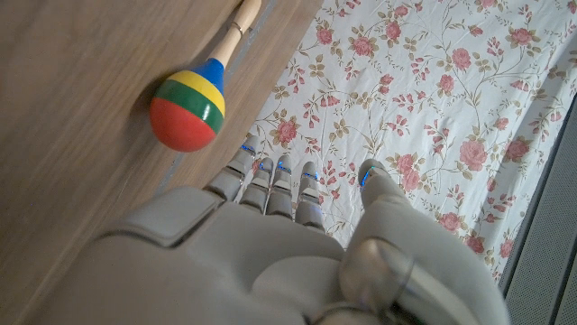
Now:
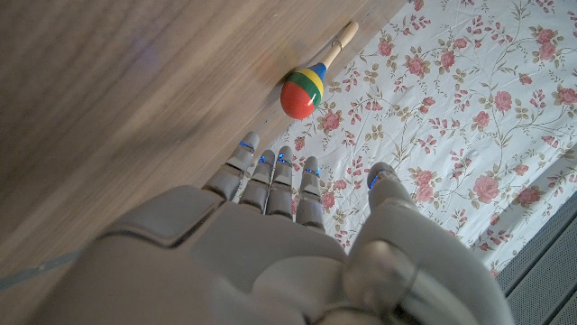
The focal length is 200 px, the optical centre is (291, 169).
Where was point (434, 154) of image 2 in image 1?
[408, 135]
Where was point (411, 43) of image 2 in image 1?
[351, 24]
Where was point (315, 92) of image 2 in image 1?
[208, 104]
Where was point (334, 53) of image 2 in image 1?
[232, 41]
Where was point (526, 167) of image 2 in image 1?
[505, 120]
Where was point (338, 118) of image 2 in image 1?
[294, 126]
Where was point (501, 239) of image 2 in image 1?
[505, 204]
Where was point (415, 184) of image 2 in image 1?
[398, 173]
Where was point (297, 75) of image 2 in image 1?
[166, 84]
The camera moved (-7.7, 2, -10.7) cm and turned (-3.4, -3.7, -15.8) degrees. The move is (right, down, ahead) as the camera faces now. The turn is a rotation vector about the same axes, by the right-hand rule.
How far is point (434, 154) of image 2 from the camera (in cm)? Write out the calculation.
Match in image 1: (408, 135)
Lens distortion: small
With the camera's turn undone = (408, 135) rotated by (3.4, 3.7, 15.8) degrees = (434, 158)
Shift in y = 158 − 154 = 4 px, too small to triangulate
Depth ≈ 67.3 cm
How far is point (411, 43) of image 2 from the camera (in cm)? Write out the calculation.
Match in image 1: (351, 24)
Lens distortion: small, but non-square pixels can throw off triangulation
Depth ≈ 66.8 cm
